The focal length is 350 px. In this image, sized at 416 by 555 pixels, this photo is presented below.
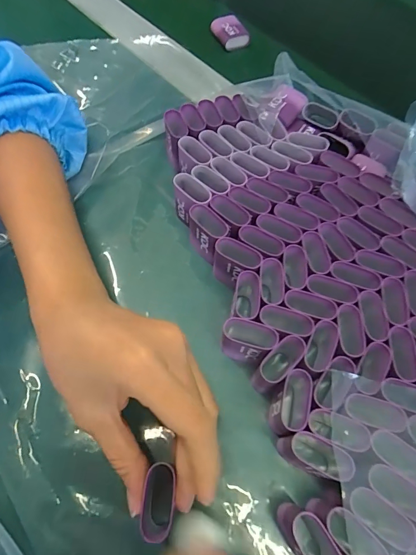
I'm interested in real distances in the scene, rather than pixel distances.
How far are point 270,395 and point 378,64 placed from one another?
0.715m

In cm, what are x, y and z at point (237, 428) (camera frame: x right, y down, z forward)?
(2.0, 10.2, 23.9)

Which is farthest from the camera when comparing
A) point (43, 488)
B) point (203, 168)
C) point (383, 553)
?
point (203, 168)

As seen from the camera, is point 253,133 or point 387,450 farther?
point 253,133

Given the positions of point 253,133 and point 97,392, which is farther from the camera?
point 253,133

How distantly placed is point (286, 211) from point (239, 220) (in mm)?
36

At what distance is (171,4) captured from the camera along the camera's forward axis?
0.492 meters

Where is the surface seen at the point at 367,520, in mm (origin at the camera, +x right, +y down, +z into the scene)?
(81, 123, 179)

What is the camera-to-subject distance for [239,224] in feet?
0.849

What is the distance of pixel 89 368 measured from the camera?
17.5 centimetres

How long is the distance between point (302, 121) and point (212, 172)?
4.91 inches

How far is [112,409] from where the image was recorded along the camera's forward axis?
185 millimetres

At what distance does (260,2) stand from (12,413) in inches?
35.42

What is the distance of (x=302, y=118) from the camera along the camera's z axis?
1.122 ft

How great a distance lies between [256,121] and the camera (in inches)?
11.92

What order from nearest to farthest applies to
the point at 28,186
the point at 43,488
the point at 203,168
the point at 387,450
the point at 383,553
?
the point at 383,553 → the point at 387,450 → the point at 43,488 → the point at 28,186 → the point at 203,168

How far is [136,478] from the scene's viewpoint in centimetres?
19.0

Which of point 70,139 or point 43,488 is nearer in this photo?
point 43,488

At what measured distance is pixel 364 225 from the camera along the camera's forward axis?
26.1cm

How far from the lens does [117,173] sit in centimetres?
33.3

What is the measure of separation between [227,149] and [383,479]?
0.247 meters

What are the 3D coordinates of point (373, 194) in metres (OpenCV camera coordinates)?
(0.127, -0.063, 0.271)

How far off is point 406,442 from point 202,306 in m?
0.162
